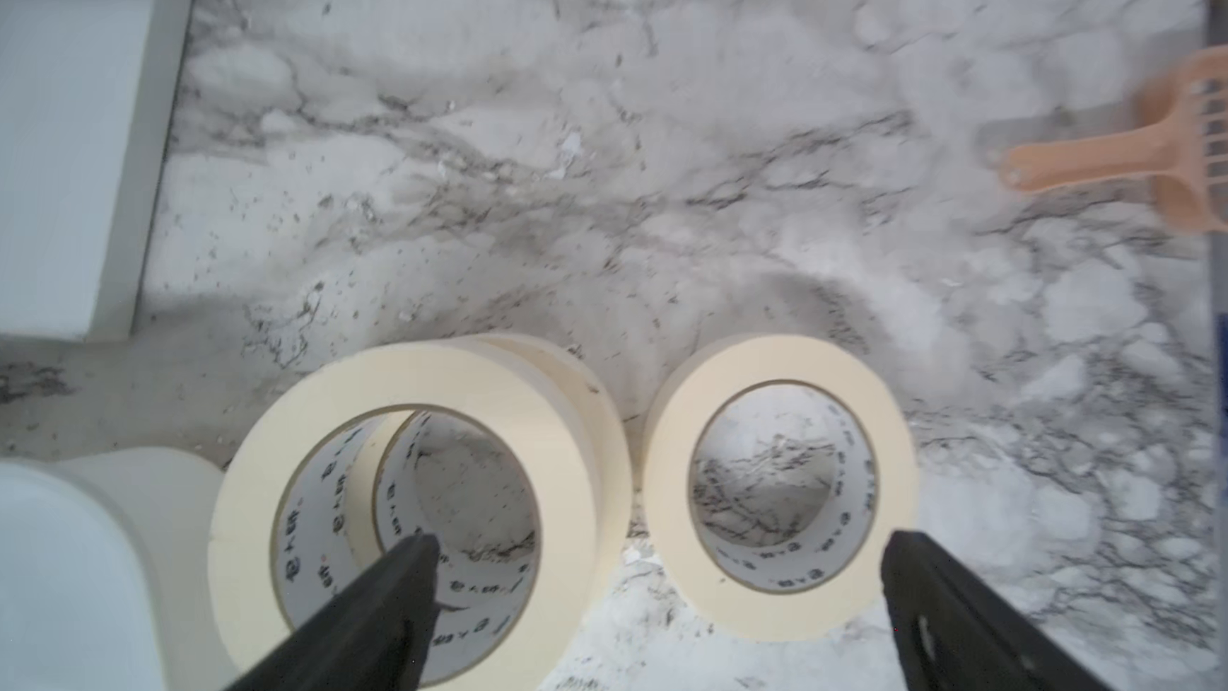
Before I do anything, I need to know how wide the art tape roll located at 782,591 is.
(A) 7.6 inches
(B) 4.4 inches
(B) 4.4 inches
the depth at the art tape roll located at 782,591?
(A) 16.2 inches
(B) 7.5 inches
(B) 7.5 inches
